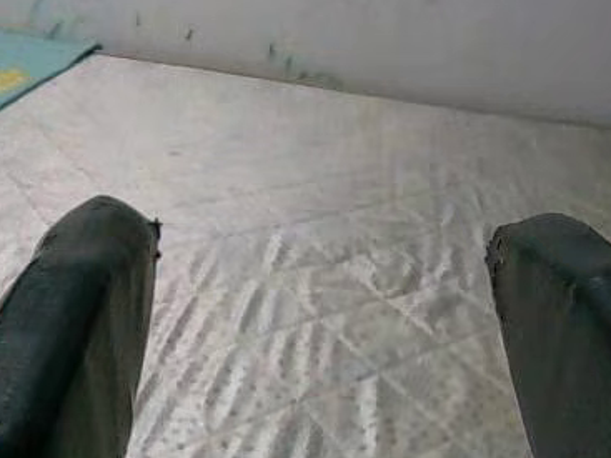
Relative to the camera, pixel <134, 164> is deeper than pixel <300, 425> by 408 mm.
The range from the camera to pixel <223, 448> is 575 mm.
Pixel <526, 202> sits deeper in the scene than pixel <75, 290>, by 981 mm.
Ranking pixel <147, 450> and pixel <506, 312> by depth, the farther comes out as pixel <147, 450>.
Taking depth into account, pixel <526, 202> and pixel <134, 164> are 598 mm apart.
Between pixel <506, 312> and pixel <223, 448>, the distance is 511 mm.
